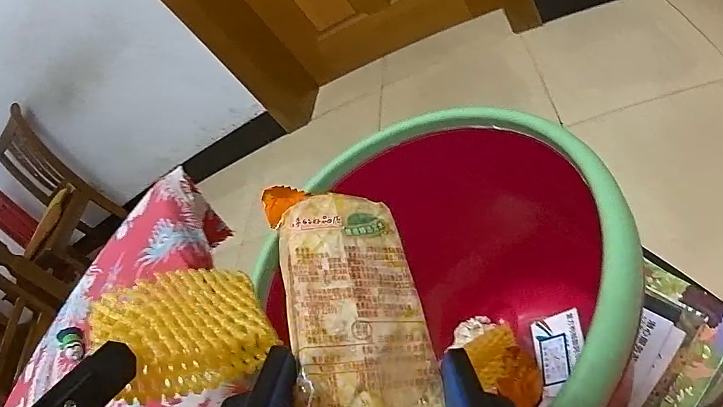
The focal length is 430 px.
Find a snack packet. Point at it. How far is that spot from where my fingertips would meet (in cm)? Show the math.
Where the fingertips would meet: at (372, 367), depth ≈ 12.9 cm
Snack packet: at (370, 405), depth ≈ 10.5 cm
Ahead = object depth - fingertip depth = 10.5 - 12.9 = -2.4 cm
Right of the fingertips ≈ -0.1 cm
Down from the fingertips ≈ 0.4 cm
Distance = sqrt(ahead^2 + right^2 + down^2) = sqrt((-2.4)^2 + (-0.1)^2 + 0.4^2) = 2.4 cm
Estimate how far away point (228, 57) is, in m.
1.305
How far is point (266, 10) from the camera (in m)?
1.366
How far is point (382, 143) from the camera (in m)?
0.295
